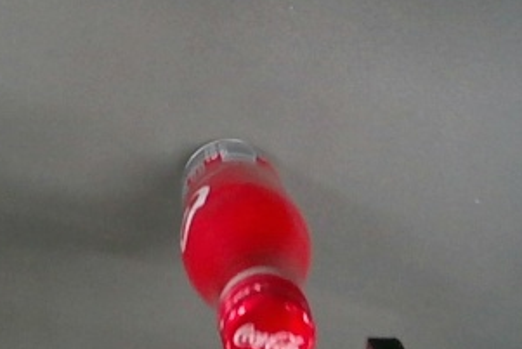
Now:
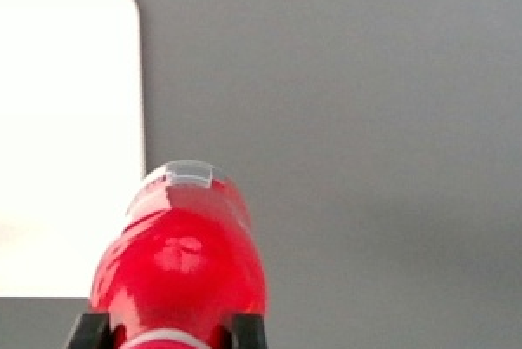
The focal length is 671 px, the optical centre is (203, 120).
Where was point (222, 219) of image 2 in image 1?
moved
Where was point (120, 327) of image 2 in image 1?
moved
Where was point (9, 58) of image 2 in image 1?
out of view
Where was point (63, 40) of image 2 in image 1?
out of view
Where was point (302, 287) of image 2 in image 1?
out of view
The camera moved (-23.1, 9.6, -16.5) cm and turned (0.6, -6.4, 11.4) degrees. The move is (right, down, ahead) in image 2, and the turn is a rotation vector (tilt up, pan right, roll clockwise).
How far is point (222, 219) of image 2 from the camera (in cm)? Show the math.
Match in image 1: it moved, so can't triangulate
Depth by eye ≈ 19.0 cm
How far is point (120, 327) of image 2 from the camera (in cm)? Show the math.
Match in image 1: it moved, so can't triangulate
Depth by eye ≈ 14.8 cm
